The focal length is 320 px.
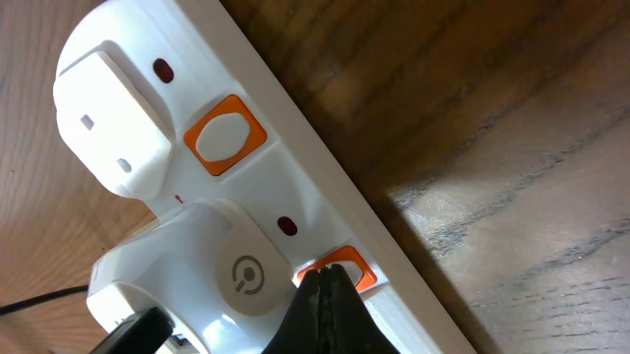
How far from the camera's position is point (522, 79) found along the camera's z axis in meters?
0.07

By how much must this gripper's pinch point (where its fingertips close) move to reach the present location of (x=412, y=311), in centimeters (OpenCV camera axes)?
(3.2, 0.7, 0.4)

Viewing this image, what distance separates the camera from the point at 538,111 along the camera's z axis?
0.07 m

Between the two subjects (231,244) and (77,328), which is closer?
(231,244)

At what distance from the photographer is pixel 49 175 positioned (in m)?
0.20

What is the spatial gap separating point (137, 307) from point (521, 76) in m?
0.11

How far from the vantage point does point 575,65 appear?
0.223ft

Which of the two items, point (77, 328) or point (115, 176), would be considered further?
point (77, 328)

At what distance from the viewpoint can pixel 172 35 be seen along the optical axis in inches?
3.22

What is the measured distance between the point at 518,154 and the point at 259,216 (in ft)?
0.24

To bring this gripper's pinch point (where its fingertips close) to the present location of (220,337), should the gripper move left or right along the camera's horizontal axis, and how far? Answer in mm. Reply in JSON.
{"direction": "left", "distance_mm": 21}

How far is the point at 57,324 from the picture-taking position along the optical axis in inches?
15.17

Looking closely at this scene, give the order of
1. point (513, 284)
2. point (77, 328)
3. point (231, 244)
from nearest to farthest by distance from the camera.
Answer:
1. point (231, 244)
2. point (513, 284)
3. point (77, 328)

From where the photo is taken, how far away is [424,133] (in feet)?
0.29

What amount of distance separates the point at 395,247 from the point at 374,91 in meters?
0.05

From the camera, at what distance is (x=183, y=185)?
0.10m

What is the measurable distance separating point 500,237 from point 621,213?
2.7cm

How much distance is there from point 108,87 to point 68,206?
16.5cm

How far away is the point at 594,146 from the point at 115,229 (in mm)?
228

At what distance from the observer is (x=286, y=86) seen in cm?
9.9

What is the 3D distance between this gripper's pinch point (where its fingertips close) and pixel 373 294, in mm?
19

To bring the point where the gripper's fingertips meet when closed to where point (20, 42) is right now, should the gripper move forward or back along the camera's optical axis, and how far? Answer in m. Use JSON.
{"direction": "forward", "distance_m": 0.051}

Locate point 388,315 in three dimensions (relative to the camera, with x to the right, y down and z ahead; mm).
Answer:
(24, 44, 99)

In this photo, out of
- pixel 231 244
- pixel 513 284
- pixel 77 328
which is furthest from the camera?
pixel 77 328

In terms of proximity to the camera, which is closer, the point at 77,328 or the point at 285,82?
the point at 285,82

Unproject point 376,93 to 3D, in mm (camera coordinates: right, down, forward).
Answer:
(18, -23, 89)

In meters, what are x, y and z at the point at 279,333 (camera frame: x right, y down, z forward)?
(-0.006, 0.031, 0.063)
